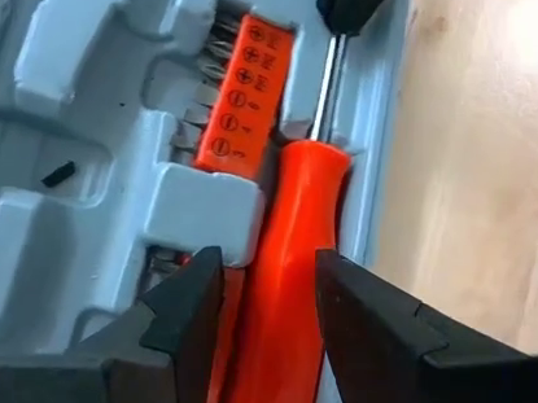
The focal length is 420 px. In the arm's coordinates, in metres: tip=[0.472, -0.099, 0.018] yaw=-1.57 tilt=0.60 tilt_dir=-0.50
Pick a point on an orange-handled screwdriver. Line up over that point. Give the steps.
Orange-handled screwdriver: pixel (280, 240)
Where the gripper would land: (262, 264)
Offset right in the image ≈ 0.005 m
Offset up in the image ≈ 0.007 m
Image right, in the arm's axes = (cos(yaw), sin(yaw)) = (cos(-1.57), sin(-1.57)) = (0.001, -1.000)
Image up, in the arm's axes = (-sin(yaw), cos(yaw)) = (1.000, 0.001)
Move = offset right * image right + offset up * image up = 0.005 * (0.001, -1.000) + 0.007 * (1.000, 0.001) = (0.007, -0.005) m
New position = tip + move = (0.472, -0.099) + (0.007, -0.005) = (0.479, -0.104) m
Distance to move = sqrt(0.007^2 + (-0.005)^2) = 0.009 m
Lined up already (within 0.02 m)? 0.009 < 0.02, so yes
